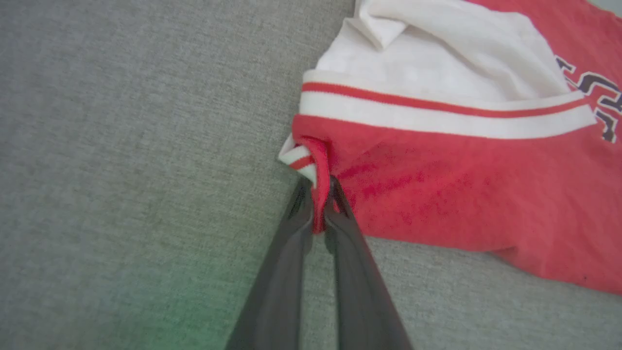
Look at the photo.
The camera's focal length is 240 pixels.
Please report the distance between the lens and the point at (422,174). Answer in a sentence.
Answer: The point at (422,174) appears at a camera distance of 108 millimeters.
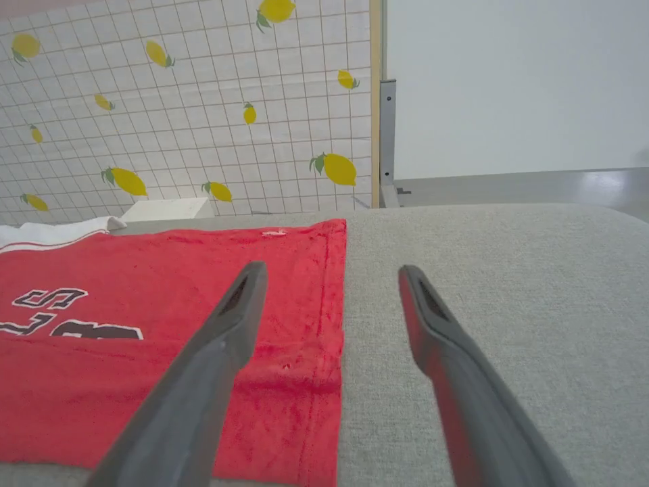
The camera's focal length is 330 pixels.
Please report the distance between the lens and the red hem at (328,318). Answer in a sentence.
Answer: The red hem at (328,318) appears at a camera distance of 242 millimeters.
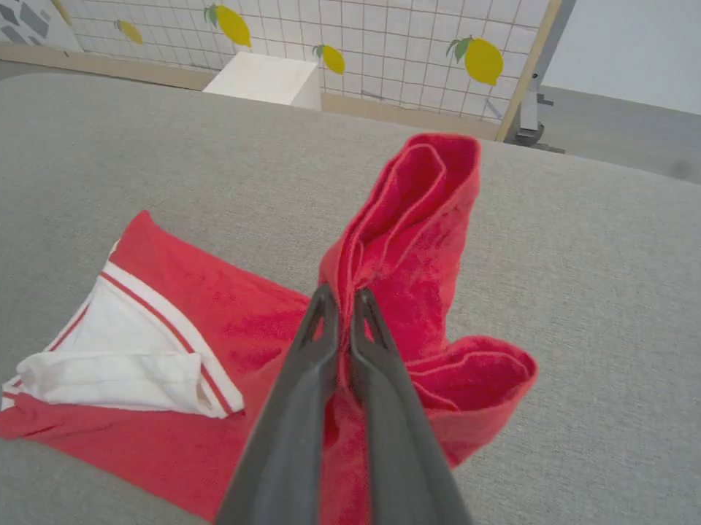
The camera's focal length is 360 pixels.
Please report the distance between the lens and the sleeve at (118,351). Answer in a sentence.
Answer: The sleeve at (118,351) appears at a camera distance of 238 millimeters.
